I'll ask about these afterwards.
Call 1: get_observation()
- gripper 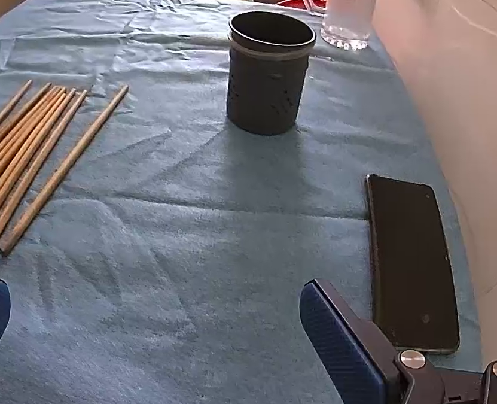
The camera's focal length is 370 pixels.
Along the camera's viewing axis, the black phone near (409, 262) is 0.272 m out.
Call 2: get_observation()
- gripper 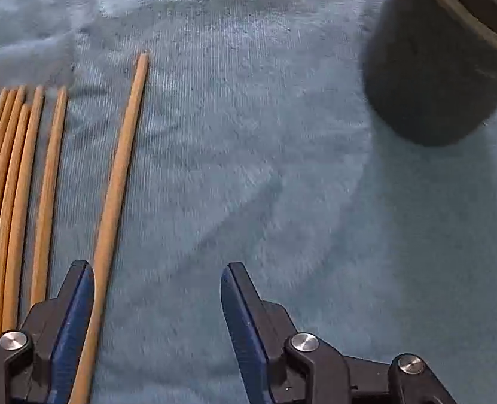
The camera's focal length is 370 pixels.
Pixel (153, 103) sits 0.175 m from the camera.
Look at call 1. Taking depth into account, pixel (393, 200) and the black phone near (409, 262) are 0.063 m apart.
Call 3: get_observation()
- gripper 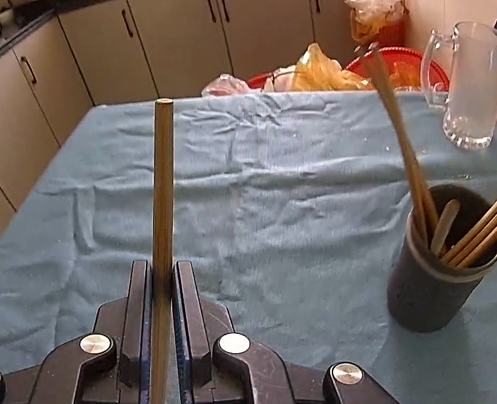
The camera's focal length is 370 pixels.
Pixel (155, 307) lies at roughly 0.116 m from the camera.
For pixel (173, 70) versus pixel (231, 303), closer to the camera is pixel (231, 303).
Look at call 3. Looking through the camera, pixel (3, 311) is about 0.321 m away.
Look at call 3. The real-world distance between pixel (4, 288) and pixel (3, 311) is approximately 0.034 m.
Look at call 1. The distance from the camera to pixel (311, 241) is 0.284 m.
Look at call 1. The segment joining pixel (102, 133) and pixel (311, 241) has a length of 0.220 m.
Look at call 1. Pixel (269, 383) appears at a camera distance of 0.208 m.
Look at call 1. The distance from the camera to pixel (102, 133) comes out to 0.333 m.
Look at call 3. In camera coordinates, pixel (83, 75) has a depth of 1.553 m.
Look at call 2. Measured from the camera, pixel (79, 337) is 0.084 m away.
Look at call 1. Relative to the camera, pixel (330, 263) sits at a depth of 0.272 m.
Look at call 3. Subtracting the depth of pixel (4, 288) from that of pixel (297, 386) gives -0.267 m.
